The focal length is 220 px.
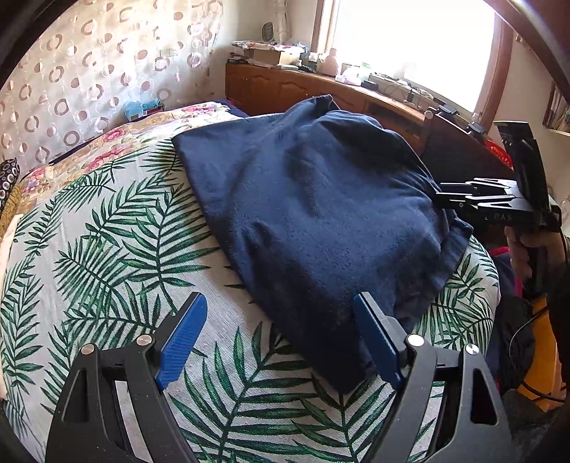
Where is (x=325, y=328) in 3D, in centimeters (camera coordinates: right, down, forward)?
(2.7, 5.1, 11.9)

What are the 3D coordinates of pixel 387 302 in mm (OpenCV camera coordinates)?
(72, 41, 130)

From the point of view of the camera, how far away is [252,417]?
9.2 centimetres

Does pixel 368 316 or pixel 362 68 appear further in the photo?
pixel 362 68

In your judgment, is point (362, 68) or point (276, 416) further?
point (362, 68)

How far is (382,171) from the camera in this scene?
0.23m

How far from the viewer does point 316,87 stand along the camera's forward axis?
114.5 cm

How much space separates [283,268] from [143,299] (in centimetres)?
10.0

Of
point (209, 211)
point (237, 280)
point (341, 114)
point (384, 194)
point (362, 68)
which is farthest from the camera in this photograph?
point (362, 68)

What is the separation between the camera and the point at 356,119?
9.92 inches

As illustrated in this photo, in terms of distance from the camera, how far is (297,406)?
0.10 m

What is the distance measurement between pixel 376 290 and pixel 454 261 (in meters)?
0.13

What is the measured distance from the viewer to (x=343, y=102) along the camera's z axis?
1.08 m

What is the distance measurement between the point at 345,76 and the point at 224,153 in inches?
51.25

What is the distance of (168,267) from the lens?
0.15 meters

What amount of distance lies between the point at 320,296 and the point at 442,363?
0.08 metres

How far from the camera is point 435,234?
0.580 ft

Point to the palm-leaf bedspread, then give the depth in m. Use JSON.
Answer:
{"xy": [107, 249], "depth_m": 0.147}
